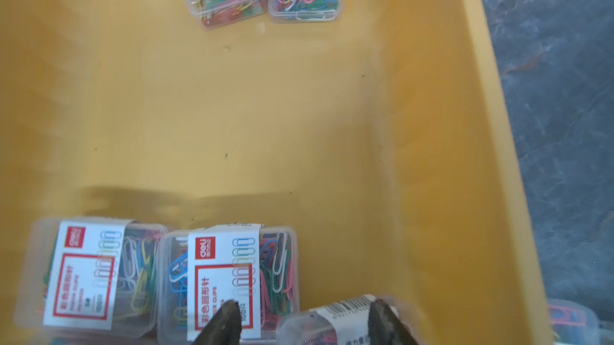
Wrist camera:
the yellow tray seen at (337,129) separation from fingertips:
10.4 centimetres
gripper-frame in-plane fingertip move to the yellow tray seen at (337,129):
right 2.1 centimetres / up 3.9 centimetres
